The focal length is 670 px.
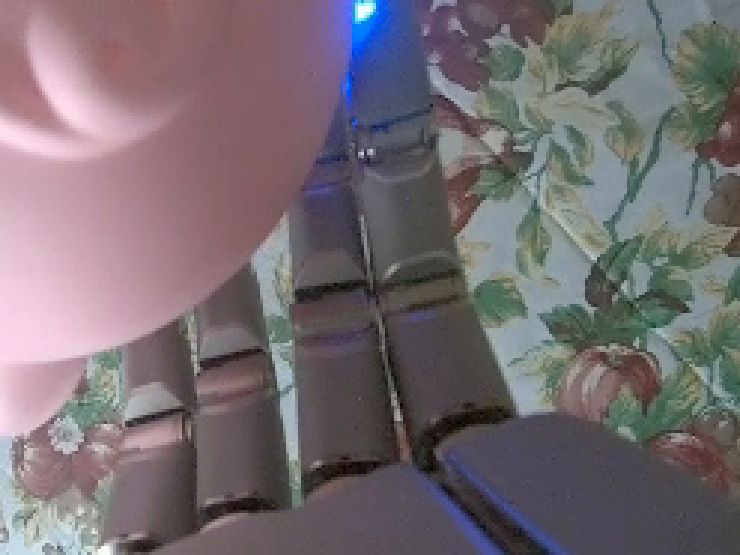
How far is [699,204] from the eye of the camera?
1.665ft

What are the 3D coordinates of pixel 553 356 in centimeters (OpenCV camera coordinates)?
(12.1, 5.4, 51.4)

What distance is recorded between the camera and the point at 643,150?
501mm

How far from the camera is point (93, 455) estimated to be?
0.518 meters

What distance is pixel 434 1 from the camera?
0.483m

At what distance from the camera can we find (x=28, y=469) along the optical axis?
523 mm

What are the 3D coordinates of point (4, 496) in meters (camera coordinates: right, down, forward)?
(-0.325, 0.180, 0.528)

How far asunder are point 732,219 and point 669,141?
0.205 feet

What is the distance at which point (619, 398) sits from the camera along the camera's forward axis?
51.9 centimetres

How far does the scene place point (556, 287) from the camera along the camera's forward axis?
50.8 cm

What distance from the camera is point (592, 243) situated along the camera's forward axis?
506 mm

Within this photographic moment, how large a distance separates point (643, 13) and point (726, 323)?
7.67 inches

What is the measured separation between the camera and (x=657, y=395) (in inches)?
20.52

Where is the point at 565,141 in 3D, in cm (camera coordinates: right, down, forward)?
(12.0, -7.9, 49.7)
